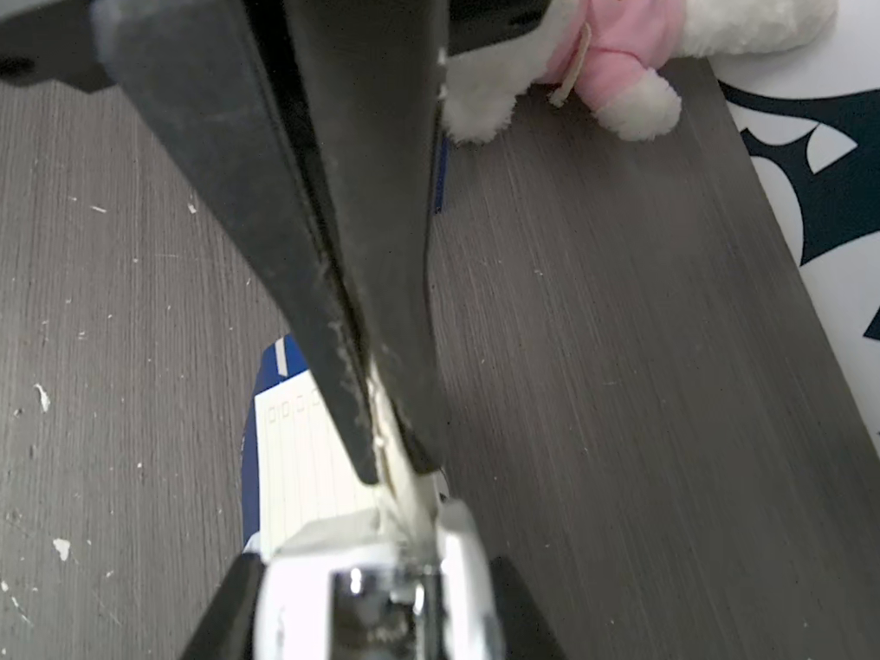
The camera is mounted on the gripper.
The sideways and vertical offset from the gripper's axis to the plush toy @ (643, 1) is 178 millimeters to the right and 53 millimeters up.
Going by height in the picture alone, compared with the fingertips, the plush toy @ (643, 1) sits higher.
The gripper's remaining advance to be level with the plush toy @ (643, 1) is 388 millimeters.
